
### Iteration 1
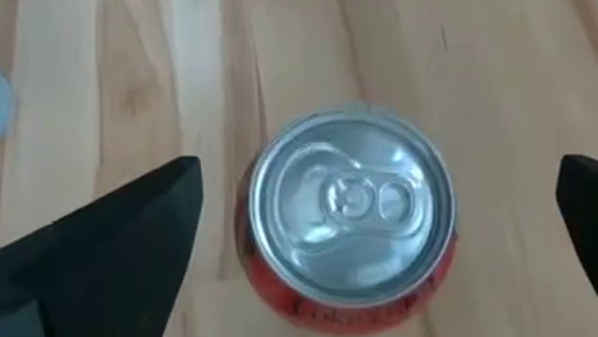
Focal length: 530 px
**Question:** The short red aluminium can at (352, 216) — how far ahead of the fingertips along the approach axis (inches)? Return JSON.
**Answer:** {"result_in": 0.8}

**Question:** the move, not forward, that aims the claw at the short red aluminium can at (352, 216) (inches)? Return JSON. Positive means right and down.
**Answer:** {"right_in": -0.3, "down_in": 0.9}


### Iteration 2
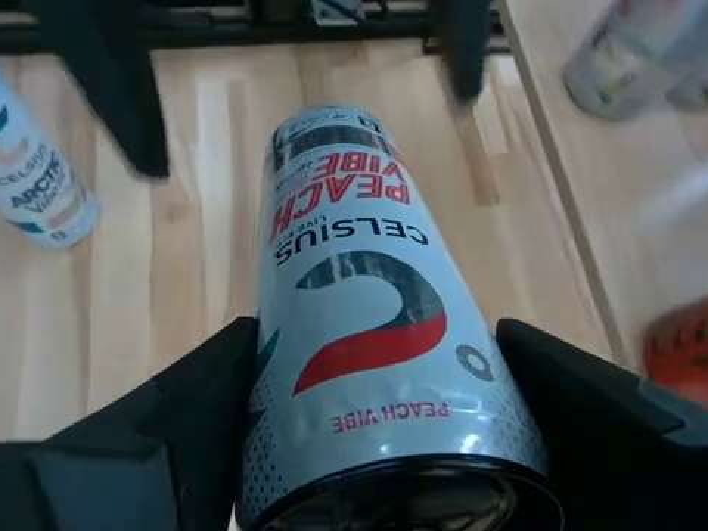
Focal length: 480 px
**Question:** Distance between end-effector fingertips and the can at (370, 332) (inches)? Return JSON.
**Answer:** {"result_in": 1.2}


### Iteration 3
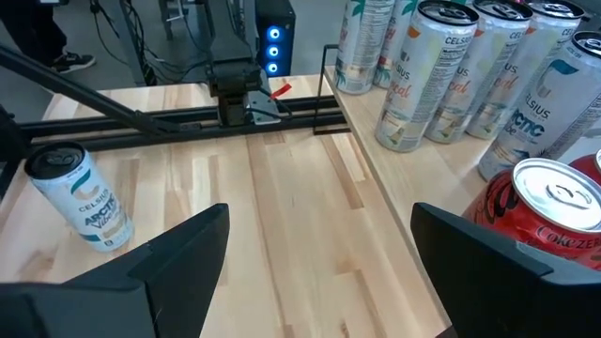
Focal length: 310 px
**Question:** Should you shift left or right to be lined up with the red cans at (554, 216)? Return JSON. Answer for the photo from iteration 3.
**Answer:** {"result": "right"}

